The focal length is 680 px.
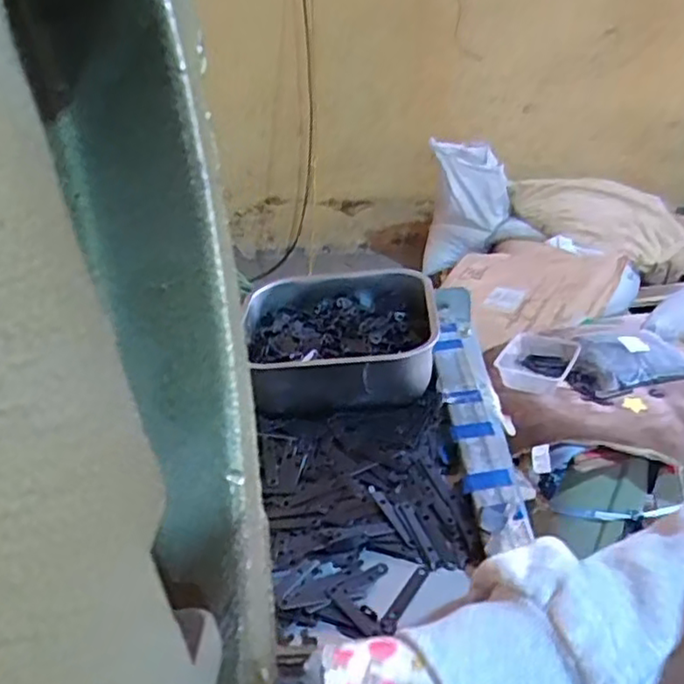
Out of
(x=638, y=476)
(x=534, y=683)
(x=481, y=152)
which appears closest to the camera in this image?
(x=534, y=683)

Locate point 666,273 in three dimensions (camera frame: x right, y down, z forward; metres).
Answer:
(1.024, -0.216, 2.157)

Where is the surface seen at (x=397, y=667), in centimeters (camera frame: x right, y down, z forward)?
(2.2, 13.1, 27.6)

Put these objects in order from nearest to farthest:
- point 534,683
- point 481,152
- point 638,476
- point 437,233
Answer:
point 534,683, point 638,476, point 481,152, point 437,233

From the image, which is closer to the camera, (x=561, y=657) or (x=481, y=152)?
(x=561, y=657)

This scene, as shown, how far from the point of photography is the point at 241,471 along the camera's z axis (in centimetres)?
15.2

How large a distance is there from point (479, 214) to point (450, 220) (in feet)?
0.398

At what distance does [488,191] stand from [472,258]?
9.26 inches

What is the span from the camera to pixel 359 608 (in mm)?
407

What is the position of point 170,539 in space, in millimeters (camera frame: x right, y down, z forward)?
(-38, 43, 151)

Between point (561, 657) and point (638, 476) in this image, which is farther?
point (638, 476)

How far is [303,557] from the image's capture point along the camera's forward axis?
0.442m

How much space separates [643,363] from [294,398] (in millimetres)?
723

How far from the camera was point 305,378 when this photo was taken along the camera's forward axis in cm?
55.0

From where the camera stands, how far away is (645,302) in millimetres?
2183

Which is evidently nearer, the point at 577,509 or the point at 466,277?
the point at 577,509

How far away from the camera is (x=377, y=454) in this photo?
527 mm

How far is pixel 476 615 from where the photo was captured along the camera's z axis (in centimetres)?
29.6

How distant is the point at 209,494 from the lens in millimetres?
150

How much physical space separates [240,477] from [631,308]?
2190 mm

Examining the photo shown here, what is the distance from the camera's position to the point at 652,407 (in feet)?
3.282

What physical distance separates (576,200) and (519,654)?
2.167m

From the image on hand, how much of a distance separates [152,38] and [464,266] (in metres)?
2.290
